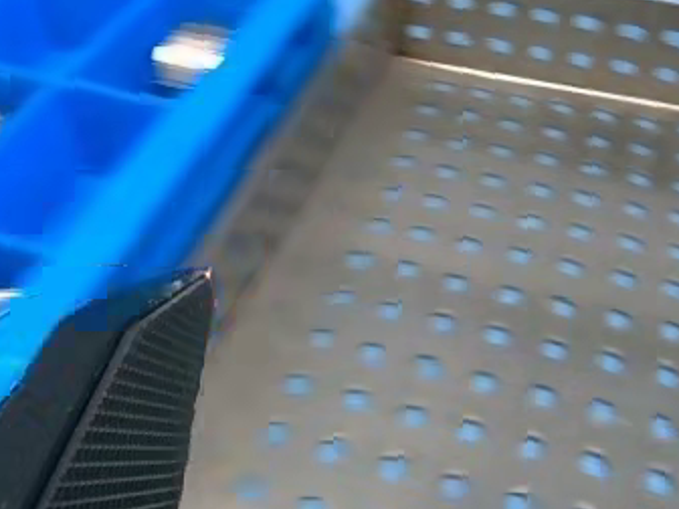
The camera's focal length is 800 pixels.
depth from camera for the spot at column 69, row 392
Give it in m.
0.072 meters
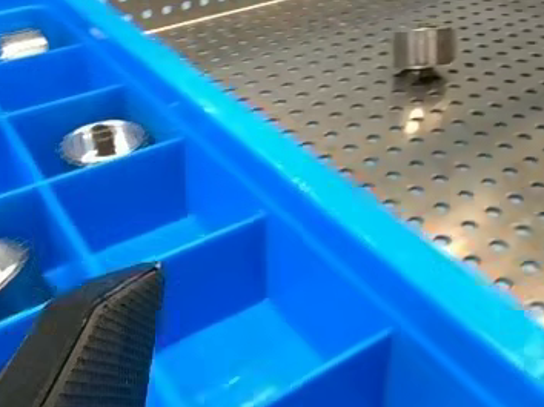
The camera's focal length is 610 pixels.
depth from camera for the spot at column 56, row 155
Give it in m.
0.256 meters
